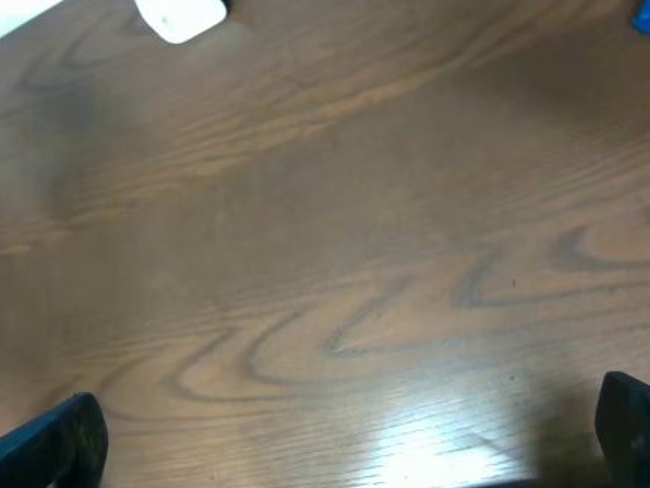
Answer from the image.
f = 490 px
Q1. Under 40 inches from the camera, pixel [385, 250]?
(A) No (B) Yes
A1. B

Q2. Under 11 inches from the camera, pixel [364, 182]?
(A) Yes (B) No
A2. B

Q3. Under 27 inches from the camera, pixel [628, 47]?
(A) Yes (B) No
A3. A

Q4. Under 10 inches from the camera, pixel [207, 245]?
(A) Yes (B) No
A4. B

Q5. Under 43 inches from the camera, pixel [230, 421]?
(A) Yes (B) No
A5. A

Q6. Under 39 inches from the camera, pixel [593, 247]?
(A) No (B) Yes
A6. B

